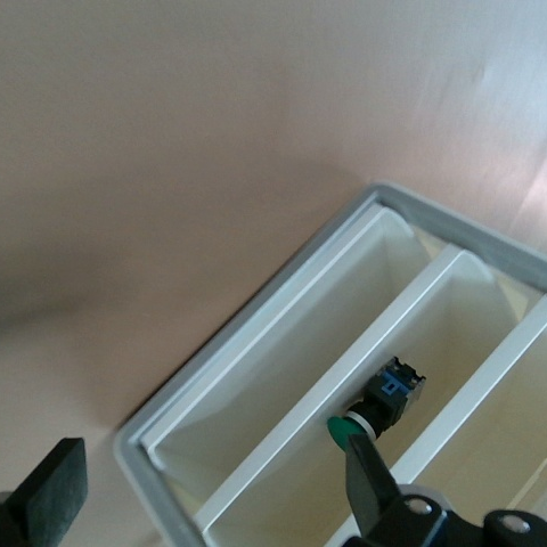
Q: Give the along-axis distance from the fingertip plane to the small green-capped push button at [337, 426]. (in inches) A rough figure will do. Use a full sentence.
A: Along the gripper's pointing direction, the small green-capped push button at [337, 426] lies ahead of the fingertips by 6 inches.
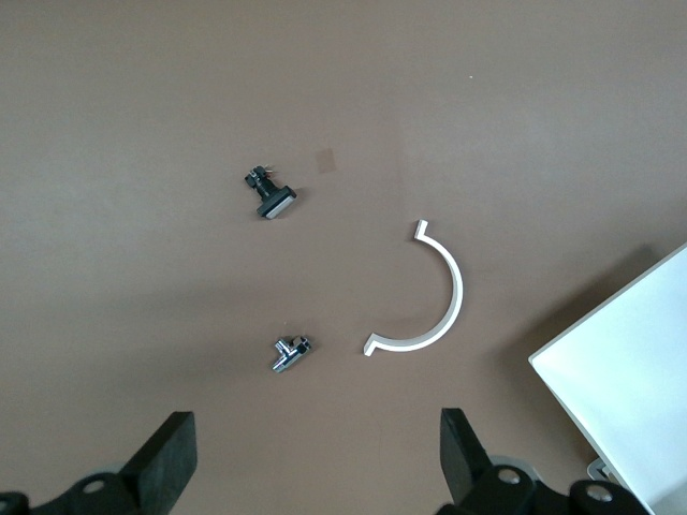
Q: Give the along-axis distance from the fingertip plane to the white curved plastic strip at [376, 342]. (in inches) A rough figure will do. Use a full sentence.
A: Along the gripper's pointing direction, the white curved plastic strip at [376, 342] lies ahead of the fingertips by 15 inches.
